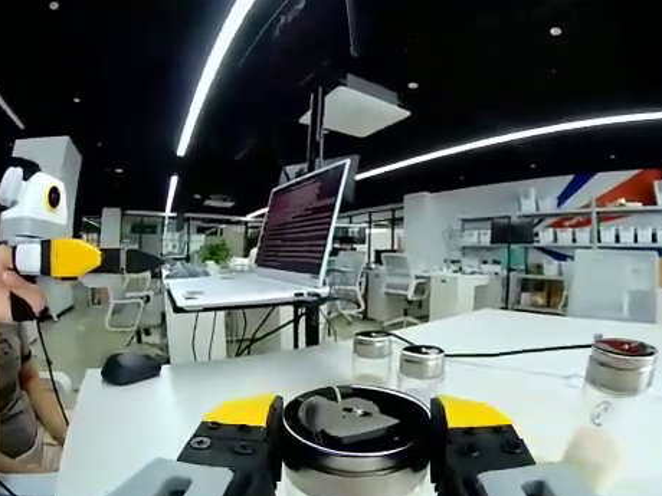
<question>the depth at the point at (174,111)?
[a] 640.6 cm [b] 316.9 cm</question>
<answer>[b]</answer>
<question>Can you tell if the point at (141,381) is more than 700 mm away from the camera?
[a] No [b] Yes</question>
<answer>[a]</answer>
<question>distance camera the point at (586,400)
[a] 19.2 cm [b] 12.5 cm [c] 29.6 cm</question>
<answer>[b]</answer>
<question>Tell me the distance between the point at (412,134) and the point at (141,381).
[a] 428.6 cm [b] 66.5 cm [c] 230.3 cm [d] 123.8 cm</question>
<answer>[a]</answer>
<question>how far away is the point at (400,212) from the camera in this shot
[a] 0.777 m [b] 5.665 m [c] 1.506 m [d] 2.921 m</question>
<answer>[b]</answer>
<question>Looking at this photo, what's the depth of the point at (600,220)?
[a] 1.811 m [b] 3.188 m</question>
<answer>[b]</answer>
